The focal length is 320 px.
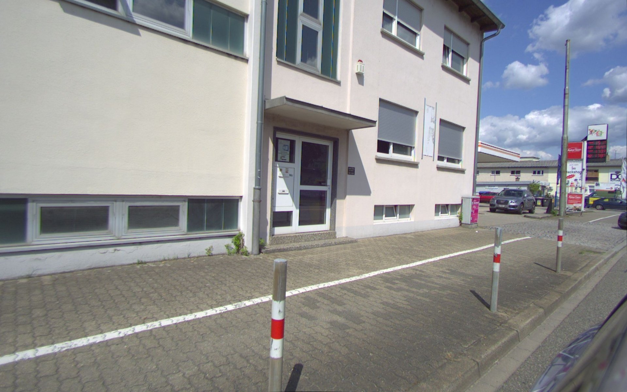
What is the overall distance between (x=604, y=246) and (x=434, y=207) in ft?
14.5

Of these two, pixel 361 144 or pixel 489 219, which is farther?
pixel 489 219

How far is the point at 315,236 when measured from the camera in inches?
282

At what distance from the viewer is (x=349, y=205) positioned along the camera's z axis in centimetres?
792

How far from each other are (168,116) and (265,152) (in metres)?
1.91

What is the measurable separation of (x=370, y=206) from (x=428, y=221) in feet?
9.91

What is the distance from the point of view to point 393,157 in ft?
30.0

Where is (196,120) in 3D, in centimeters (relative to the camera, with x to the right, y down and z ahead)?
(-188, -115, 538)

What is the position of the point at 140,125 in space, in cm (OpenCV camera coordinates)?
(-252, -96, 483)

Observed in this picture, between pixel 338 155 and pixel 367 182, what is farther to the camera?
pixel 367 182

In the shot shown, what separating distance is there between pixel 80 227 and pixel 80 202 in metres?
0.34

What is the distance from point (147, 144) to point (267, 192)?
232 cm

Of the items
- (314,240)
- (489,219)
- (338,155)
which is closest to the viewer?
(314,240)

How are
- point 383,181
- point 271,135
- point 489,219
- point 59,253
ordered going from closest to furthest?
1. point 59,253
2. point 271,135
3. point 383,181
4. point 489,219

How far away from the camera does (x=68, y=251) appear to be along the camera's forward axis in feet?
14.1

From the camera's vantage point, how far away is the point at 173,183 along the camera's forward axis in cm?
519

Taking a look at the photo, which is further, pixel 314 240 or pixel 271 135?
pixel 314 240

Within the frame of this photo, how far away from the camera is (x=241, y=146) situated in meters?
5.95

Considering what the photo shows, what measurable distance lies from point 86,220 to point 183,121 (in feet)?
6.45

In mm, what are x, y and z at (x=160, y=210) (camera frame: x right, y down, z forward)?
(-2426, 279, 5269)

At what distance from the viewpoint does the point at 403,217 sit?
9.72 m

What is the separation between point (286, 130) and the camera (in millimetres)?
6603

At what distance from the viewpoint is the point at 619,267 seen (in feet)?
22.2
